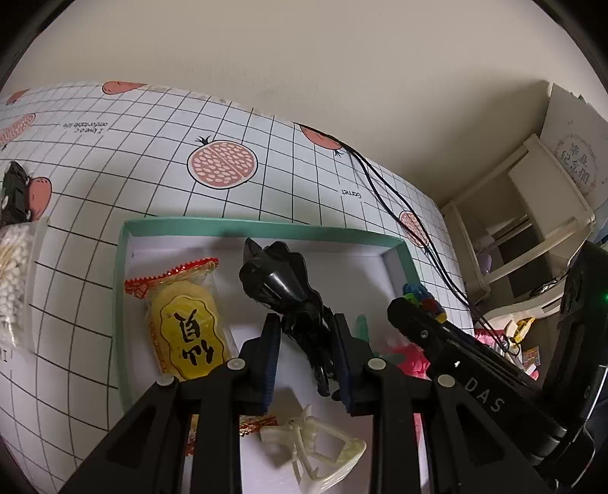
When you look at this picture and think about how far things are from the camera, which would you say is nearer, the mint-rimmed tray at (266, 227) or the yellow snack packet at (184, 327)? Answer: the yellow snack packet
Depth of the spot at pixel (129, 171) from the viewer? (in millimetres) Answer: 138 millimetres
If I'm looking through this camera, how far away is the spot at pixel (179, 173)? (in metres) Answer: 0.161 metres
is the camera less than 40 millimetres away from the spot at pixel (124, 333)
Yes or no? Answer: no
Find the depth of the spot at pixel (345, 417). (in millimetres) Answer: 139 millimetres
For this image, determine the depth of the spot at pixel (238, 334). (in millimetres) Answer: 132 millimetres
